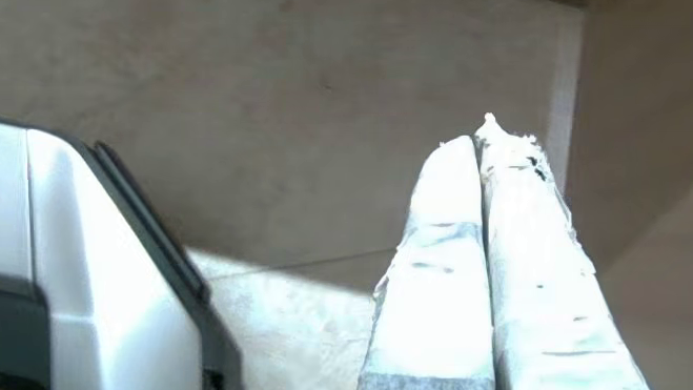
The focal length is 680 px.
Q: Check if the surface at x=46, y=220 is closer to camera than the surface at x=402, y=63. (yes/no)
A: yes
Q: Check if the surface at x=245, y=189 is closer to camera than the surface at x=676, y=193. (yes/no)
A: no
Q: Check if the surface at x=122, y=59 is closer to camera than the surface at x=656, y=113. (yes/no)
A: no
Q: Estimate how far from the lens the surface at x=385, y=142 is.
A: 71.2 cm.
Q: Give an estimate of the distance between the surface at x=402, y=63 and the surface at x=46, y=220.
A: The distance is about 40.3 cm.
